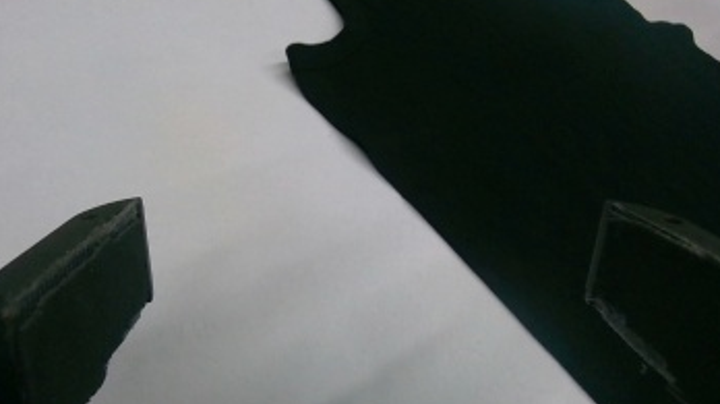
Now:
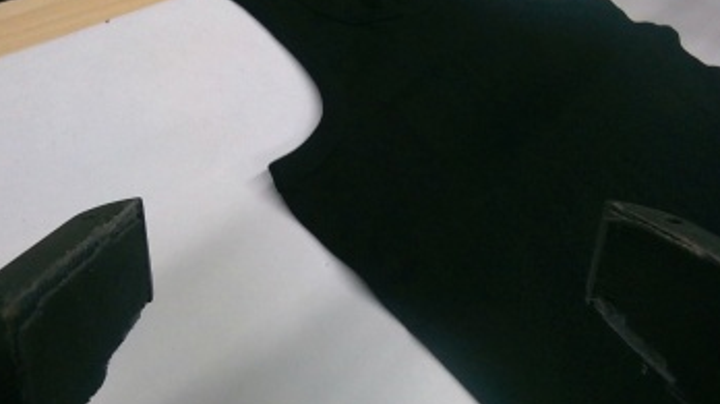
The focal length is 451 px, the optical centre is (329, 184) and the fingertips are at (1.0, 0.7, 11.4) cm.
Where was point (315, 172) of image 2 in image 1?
[330, 67]
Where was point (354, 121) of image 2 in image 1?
[371, 40]
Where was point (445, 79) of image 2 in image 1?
[462, 28]
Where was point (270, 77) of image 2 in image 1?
[298, 1]
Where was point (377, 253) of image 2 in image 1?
[380, 134]
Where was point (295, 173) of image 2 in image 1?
[311, 62]
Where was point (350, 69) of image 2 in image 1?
[374, 7]
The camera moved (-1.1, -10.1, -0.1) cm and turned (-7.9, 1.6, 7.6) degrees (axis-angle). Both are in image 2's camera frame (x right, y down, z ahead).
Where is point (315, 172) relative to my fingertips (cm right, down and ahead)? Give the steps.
Same point in image 1: (330, 67)
Lens distortion: small
Without the rotation = (330, 67) rotated by (7.9, -1.6, -7.6) degrees = (297, 0)
Parallax in y = 0 - 172 = -172 px
Pixels from centre = 0 - 184 = -184 px
Depth = (focal length * move down - pixels from centre * move ahead) / parallax = (451 * (-10.1) - (-184) * (-0.1)) / (-172) = (-4555.1 - 18.4) / (-172) = -4573.5 / (-172) = 26.6 cm
Right of the camera = (x - centre x) * depth / focal length = (315 - 329) * 26.6 / 451 = -0.8 cm
Down from the camera = (y - centre y) * depth / focal length = (172 - 184) * 26.6 / 451 = -0.7 cm
Offset = (right, down, depth) - fingertips = (-0.8, -0.7, 26.6) - (1.0, 0.7, 11.4) = (-1.8, -1.4, 15.2) cm
Between the fingers? no
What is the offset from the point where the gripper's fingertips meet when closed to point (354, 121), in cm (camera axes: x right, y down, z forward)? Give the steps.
Same point in image 1: (371, 40)
Lens distortion: small
Without the rotation = (371, 40) rotated by (7.9, -1.6, -7.6) degrees = (336, -35)
Parallax in y = -35 - 121 = -156 px
Pixels from centre = -35 - 184 = -219 px
Depth = (focal length * move down - pixels from centre * move ahead) / parallax = (451 * (-10.1) - (-219) * (-0.1)) / (-156) = (-4555.1 - 21.9) / (-156) = -4577 / (-156) = 29.3 cm
Right of the camera = (x - centre x) * depth / focal length = (354 - 329) * 29.3 / 451 = 1.6 cm
Down from the camera = (y - centre y) * depth / focal length = (121 - 184) * 29.3 / 451 = -4.1 cm
Offset = (right, down, depth) - fingertips = (1.6, -4.1, 29.3) - (1.0, 0.7, 11.4) = (0.6, -4.8, 17.9) cm
Between the fingers? no
